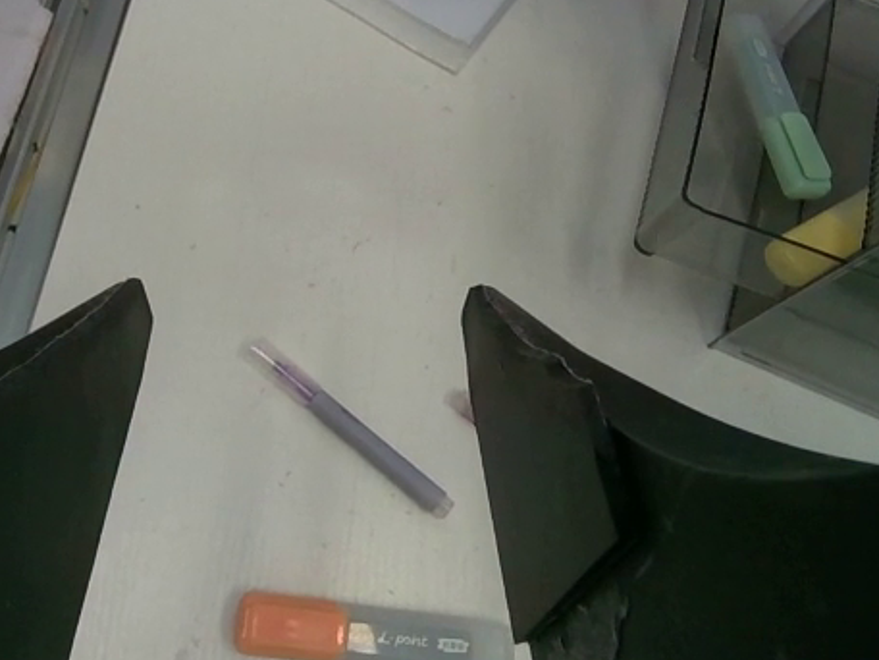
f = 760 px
If paint floods the photo upward from the bottom, does the orange highlighter near column 282, row 626 stay clear of it longer than the green highlighter near column 804, row 172?

no

From the camera's view, which side of the green highlighter near column 804, row 172 should you push, left or right, to slide it toward the orange highlighter near column 282, row 626?

right

Suppose a camera move to centre the green highlighter near column 804, row 172 is too small. Which side of centre will the green highlighter near column 804, row 172 still be on, left or right?

right

